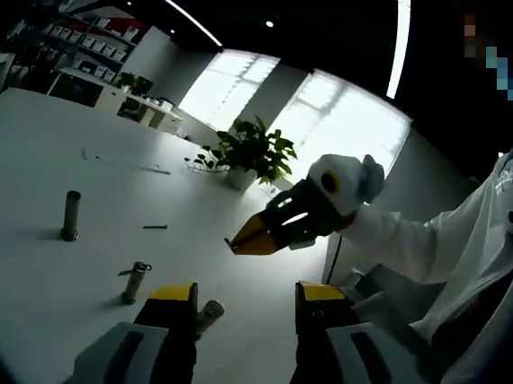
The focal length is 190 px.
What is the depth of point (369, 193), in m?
0.182
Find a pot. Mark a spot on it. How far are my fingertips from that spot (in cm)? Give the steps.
Where the fingertips would meet: at (248, 289), depth ≈ 11.6 cm
Pot: at (240, 179), depth ≈ 90.6 cm
Ahead = object depth - fingertip depth = 90.6 - 11.6 = 79.0 cm
Right of the fingertips ≈ -1.7 cm
Down from the fingertips ≈ -15.8 cm
Total distance = √(ahead² + right² + down²) = √(79.0² + (-1.7)² + (-15.8)²) = 80.6 cm
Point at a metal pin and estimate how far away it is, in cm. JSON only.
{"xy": [139, 268], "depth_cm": 15.1}
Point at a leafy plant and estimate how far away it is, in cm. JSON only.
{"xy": [247, 148], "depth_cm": 86.1}
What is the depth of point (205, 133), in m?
3.375
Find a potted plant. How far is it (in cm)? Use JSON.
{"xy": [128, 80], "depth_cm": 222.0}
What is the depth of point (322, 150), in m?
2.379
